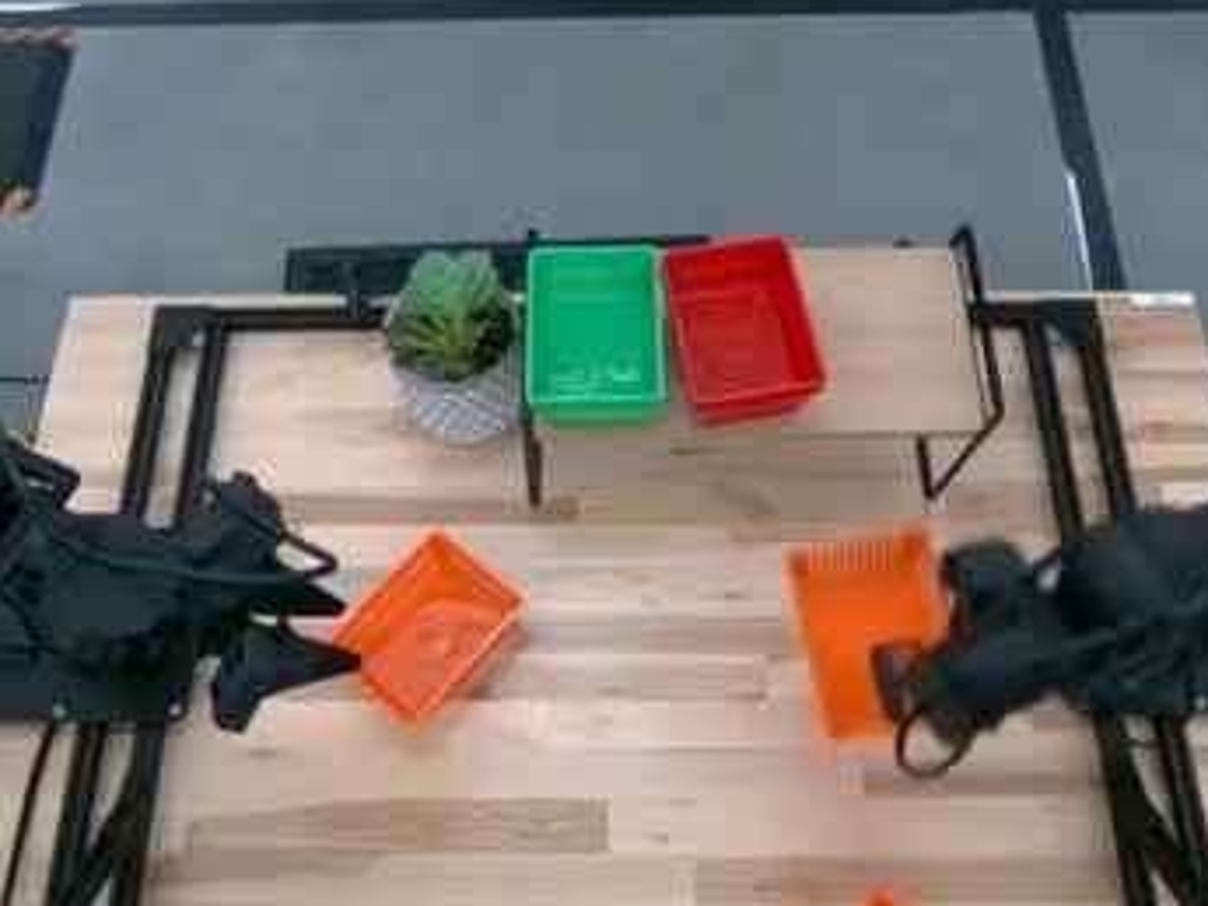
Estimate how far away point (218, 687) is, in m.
0.645
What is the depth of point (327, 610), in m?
0.777
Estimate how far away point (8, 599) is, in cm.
86.1
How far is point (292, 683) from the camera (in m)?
0.708
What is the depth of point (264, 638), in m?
0.652
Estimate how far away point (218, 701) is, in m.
0.640
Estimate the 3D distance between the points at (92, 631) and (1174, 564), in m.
0.782
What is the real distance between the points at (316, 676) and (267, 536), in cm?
10.6
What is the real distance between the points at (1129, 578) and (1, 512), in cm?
62.0
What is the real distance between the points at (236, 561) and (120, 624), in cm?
7.7
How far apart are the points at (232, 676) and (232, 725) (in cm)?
3.3
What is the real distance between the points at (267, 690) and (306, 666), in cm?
6.7
